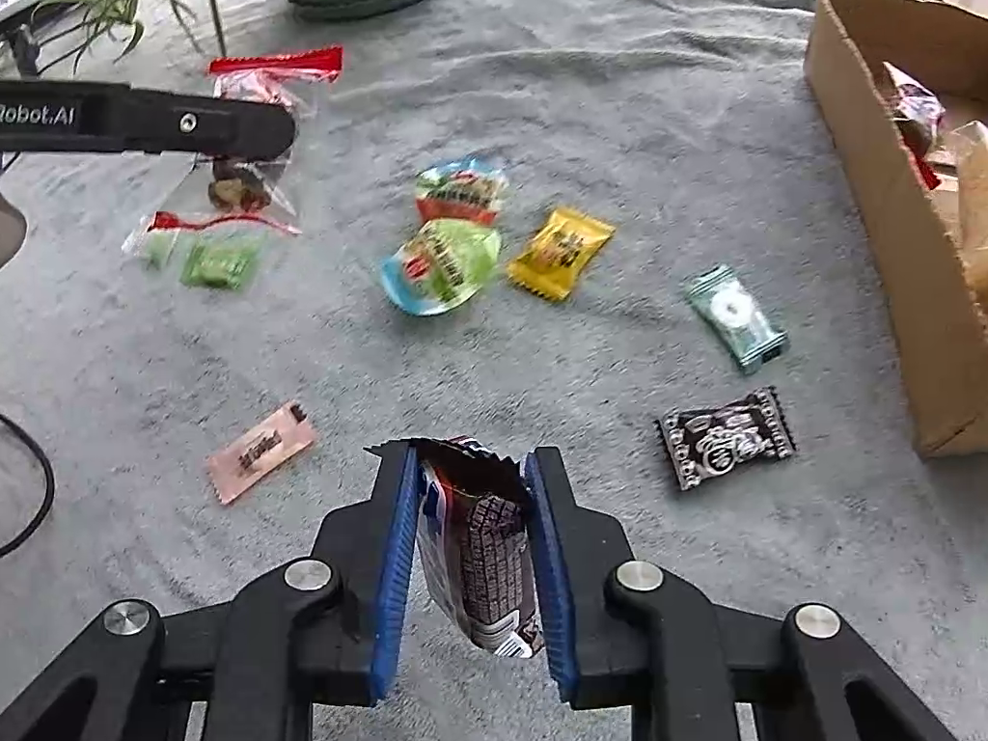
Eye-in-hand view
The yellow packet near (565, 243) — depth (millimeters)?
248 mm

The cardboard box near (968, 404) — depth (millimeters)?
146 mm

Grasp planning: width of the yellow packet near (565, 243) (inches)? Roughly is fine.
1 in

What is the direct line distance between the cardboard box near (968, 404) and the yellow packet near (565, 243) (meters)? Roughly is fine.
0.17 m

